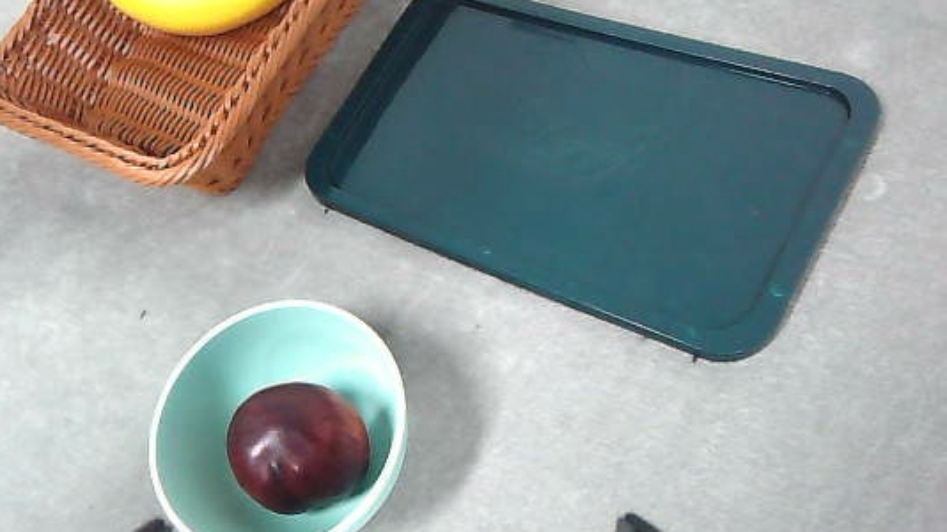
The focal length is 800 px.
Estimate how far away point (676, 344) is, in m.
0.369
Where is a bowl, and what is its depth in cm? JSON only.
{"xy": [194, 398], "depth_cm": 38.1}
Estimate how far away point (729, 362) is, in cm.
36.3
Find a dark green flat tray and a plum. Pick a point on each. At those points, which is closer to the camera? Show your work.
Dark green flat tray: at (593, 158), depth ≈ 41.9 cm
Plum: at (298, 445), depth ≈ 34.0 cm
Comparison: 34.0 < 41.9
Answer: plum
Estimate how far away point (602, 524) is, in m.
0.351
